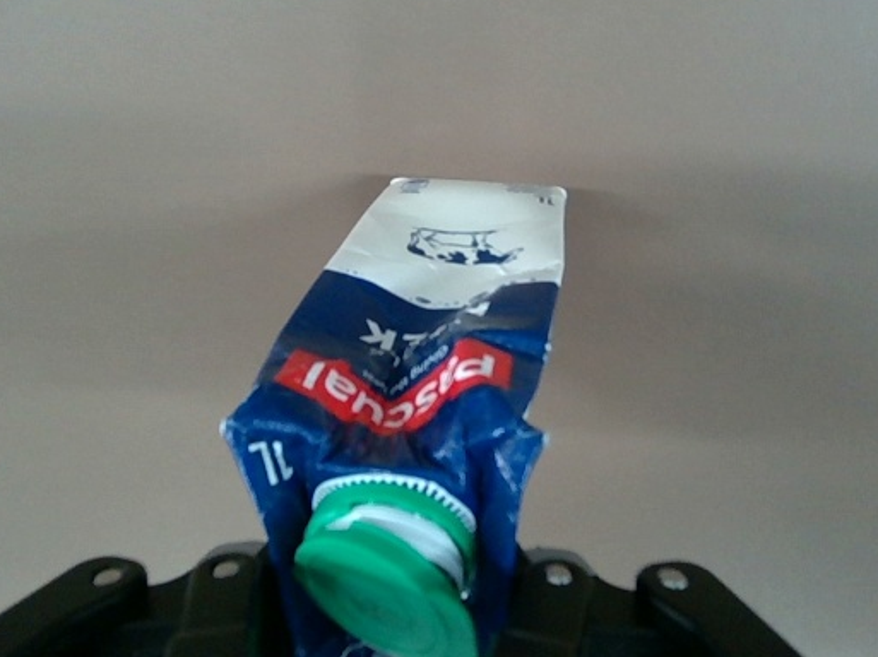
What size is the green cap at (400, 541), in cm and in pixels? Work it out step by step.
Real span ≈ 2.8 cm
Opposite edges: (378, 648), (413, 479)
Apparent span = √((413 − 378)² + (648 − 479)²) = 173 px
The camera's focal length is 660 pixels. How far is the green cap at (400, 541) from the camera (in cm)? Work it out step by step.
Depth = focal length × real span ÷ apparent span = 660 × 2.8 ÷ 173 = 10.7 cm
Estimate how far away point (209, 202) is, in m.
0.329
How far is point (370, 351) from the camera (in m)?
0.137
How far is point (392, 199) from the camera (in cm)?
22.9
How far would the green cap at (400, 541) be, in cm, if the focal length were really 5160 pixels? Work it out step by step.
Depth = focal length × real span ÷ apparent span = 5160 × 2.8 ÷ 173 = 83.5 cm
